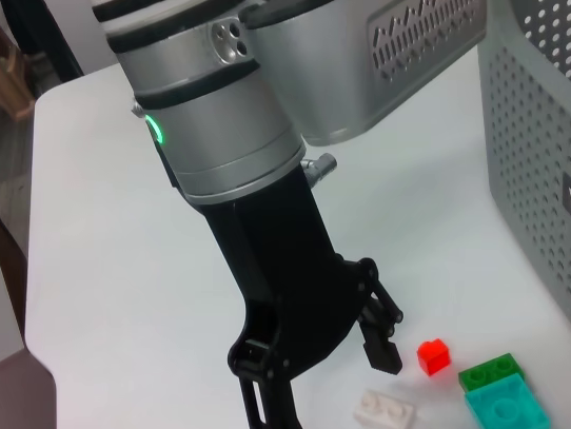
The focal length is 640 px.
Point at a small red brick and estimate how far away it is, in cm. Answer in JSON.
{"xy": [433, 354], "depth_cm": 36.4}
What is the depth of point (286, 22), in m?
0.198
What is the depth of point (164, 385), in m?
0.418
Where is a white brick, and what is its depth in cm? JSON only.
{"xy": [386, 411], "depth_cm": 36.2}
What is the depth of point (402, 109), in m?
0.562
